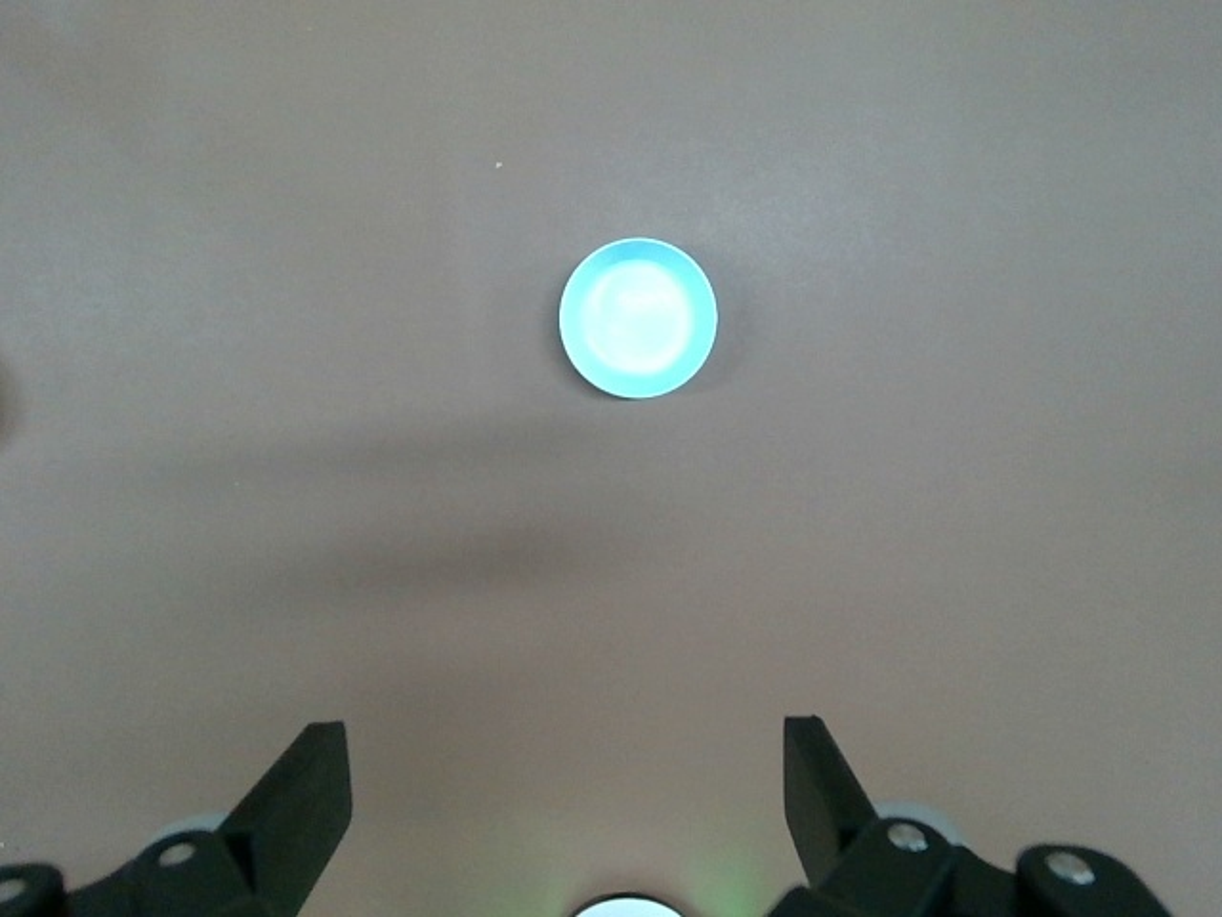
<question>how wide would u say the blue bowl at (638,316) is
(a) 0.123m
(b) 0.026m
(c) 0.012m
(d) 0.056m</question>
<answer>a</answer>
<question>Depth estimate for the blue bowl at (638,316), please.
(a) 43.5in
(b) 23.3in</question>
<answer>b</answer>
